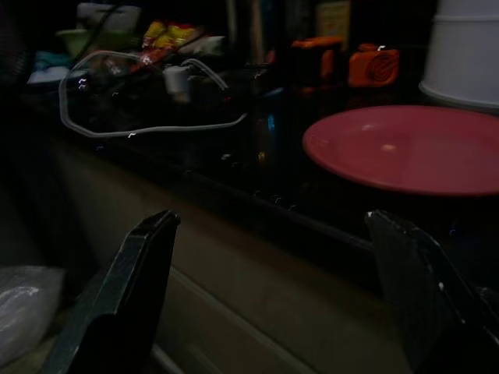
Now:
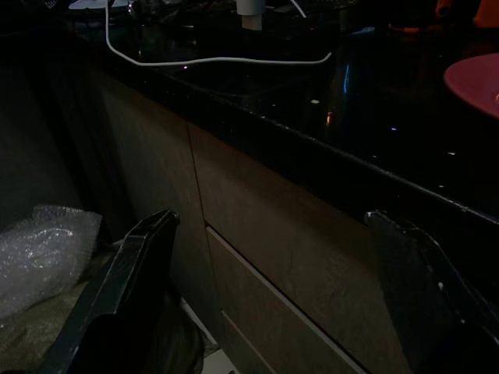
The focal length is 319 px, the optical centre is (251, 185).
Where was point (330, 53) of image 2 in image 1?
[245, 113]
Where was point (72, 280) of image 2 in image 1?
[38, 338]
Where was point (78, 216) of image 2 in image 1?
[41, 272]
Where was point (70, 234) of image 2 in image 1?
[34, 290]
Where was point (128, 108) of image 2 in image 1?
[85, 168]
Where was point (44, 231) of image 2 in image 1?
[7, 292]
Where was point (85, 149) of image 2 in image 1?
[45, 208]
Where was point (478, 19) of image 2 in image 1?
[351, 80]
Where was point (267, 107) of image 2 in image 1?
[191, 163]
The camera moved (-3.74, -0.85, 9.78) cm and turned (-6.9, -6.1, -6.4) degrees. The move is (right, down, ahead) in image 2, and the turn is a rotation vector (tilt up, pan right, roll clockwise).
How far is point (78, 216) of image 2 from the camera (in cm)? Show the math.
Match in image 1: (41, 272)
Lens distortion: small
Corrected for the turn = (41, 272) rotated by (6.9, 6.1, 6.4) degrees = (85, 208)
Shift in y = 208 - 216 = -8 px, too small to triangulate
Depth by eye ~ 76.1 cm
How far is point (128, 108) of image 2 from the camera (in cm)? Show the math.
Match in image 1: (85, 168)
Lens distortion: small
Corrected for the turn = (85, 168) rotated by (6.9, 6.1, 6.4) degrees = (129, 115)
Shift in y = 115 - 108 = 7 px, too small to triangulate
Depth by eye ~ 60.6 cm
